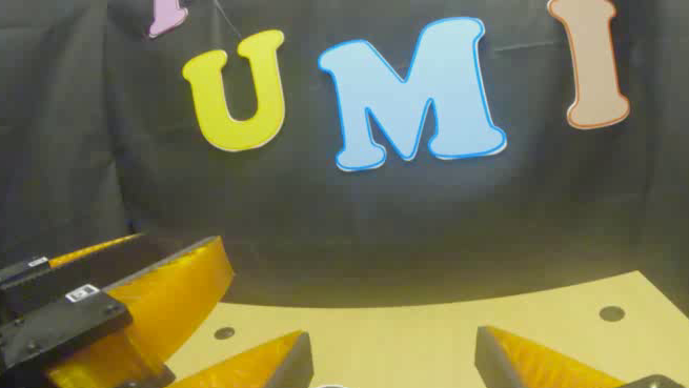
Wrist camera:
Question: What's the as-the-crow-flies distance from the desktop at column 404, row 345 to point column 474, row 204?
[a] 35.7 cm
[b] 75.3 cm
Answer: a

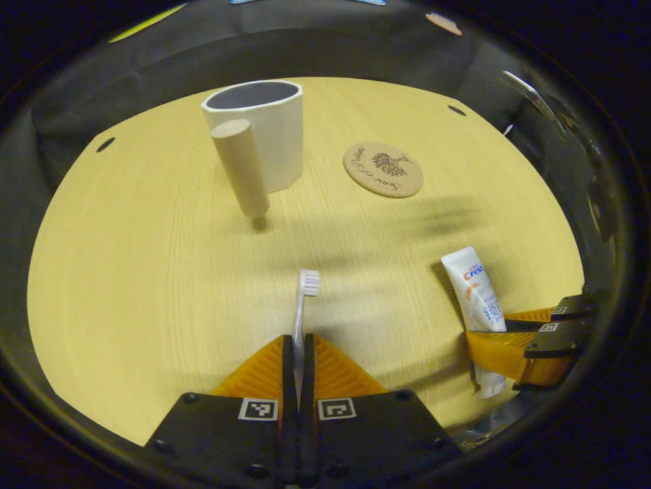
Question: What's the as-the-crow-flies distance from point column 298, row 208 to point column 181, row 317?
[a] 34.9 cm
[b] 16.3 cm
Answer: b

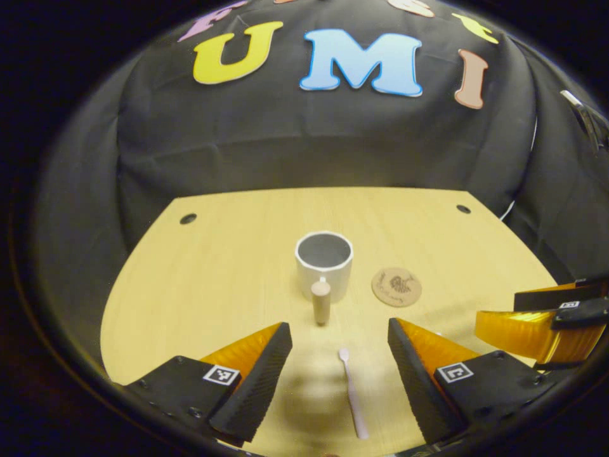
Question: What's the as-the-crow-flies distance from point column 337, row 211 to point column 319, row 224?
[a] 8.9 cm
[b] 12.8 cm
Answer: a

